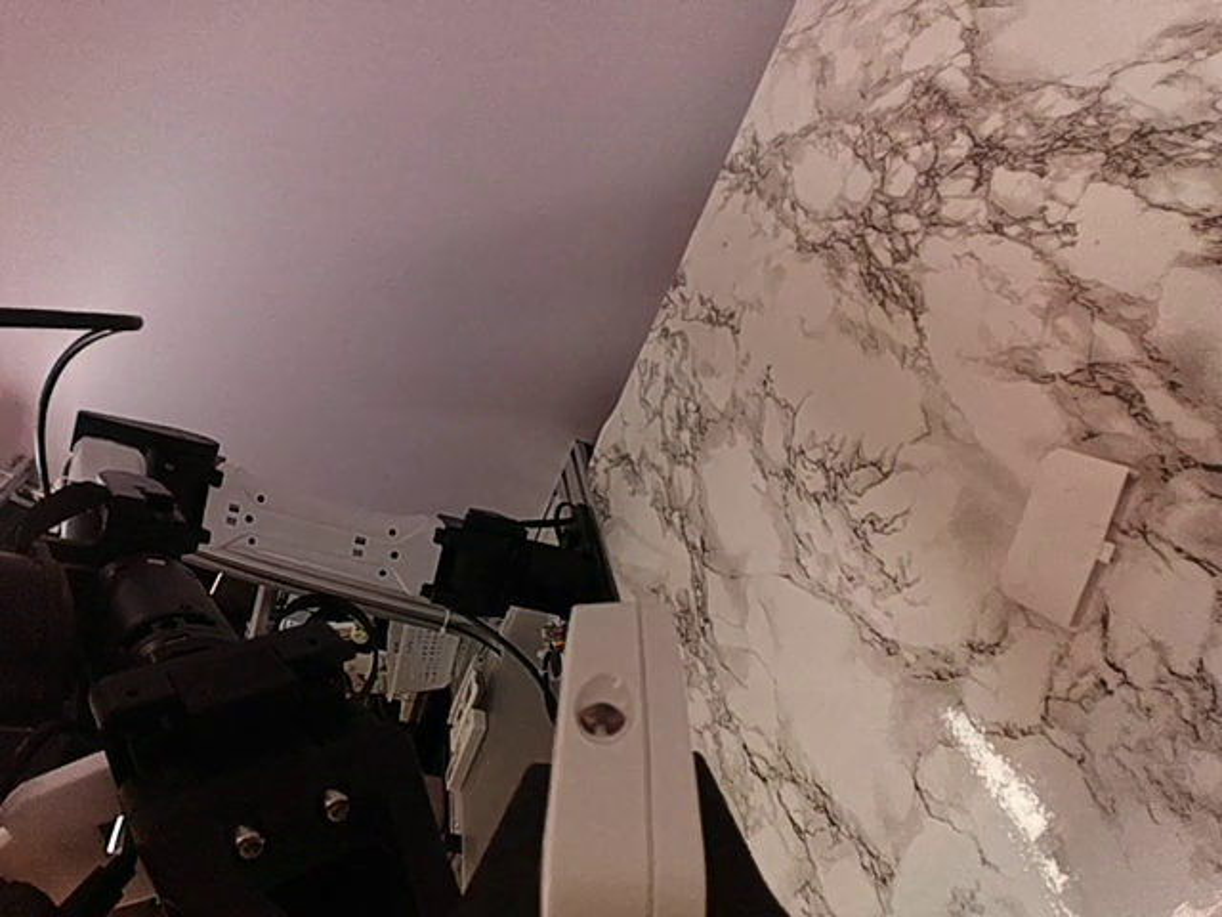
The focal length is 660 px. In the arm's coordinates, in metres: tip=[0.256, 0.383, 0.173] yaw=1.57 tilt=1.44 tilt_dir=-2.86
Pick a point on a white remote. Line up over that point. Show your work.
White remote: at (610, 726)
Spot straight below the gripper: (1096, 782)
Offset right in the image ≈ 0.016 m, after correcting for the viewing angle (in raw pixels, the point is left of the landing spot)
Offset up in the image ≈ 0.002 m
Image right, in the arm's axes = (cos(yaw), sin(yaw)) = (cos(1.57), sin(1.57)) = (0.001, 1.000)
Image up, in the arm's axes = (-sin(yaw), cos(yaw)) = (-1.000, 0.001)
Move = offset right × image right + offset up × image up = 0.016 × (0.001, 1.000) + 0.002 × (-1.000, 0.001) = (-0.002, 0.016) m
Goal = tip + move = (0.256, 0.383) + (-0.002, 0.016) = (0.254, 0.399) m
Length of the move = √((-0.002)² + 0.016²) = 0.016 m
Lined up already (within 0.02 m)? 0.016 < 0.02, so yes
